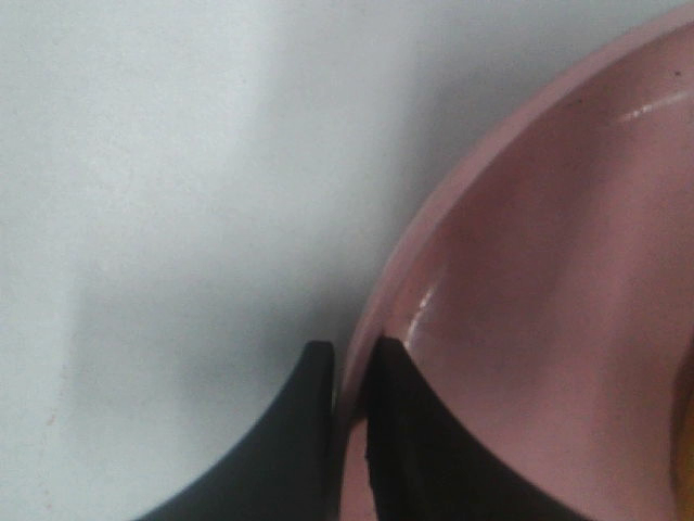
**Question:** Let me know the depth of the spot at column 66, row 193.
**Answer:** 11.4 cm.

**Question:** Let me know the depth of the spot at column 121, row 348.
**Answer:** 12.1 cm.

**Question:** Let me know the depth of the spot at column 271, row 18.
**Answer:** 11.2 cm.

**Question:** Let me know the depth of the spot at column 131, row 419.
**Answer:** 12.4 cm.

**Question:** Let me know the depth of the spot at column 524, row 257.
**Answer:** 11.5 cm.

